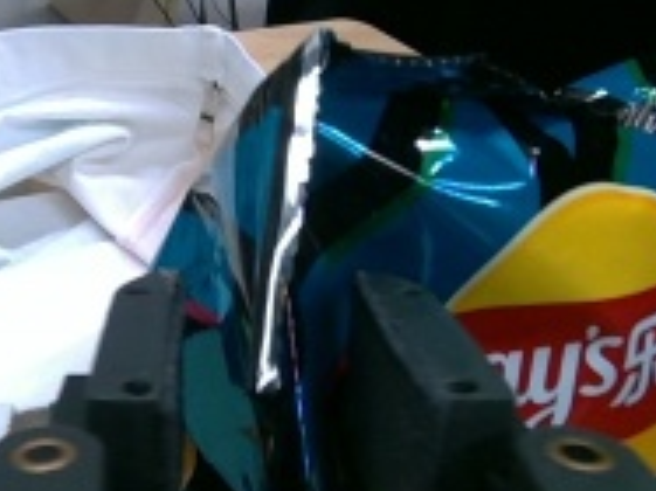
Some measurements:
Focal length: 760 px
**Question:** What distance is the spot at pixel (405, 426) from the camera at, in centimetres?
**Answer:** 8.3 centimetres

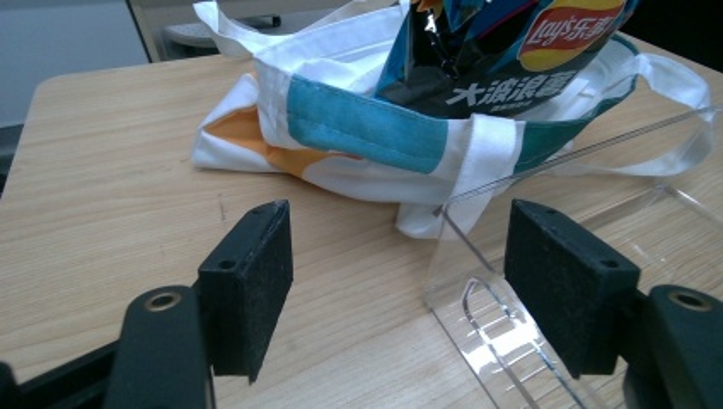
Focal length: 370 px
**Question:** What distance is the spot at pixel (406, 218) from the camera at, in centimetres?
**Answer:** 24.9 centimetres

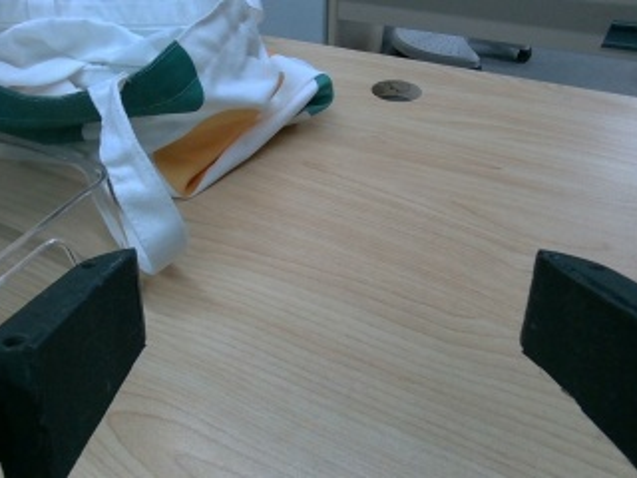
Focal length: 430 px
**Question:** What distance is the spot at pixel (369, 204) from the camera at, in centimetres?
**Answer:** 31.0 centimetres

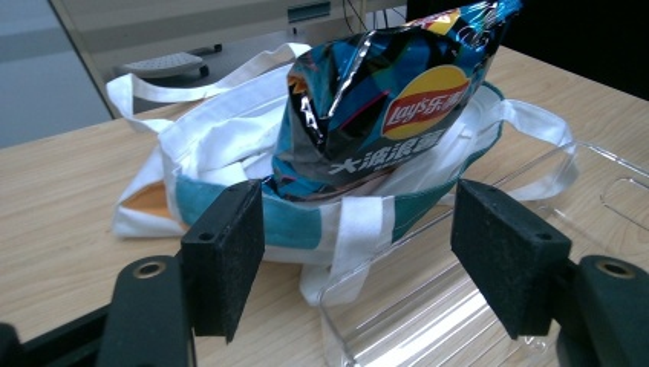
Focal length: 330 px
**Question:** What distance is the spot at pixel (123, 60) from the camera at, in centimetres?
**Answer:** 124.4 centimetres

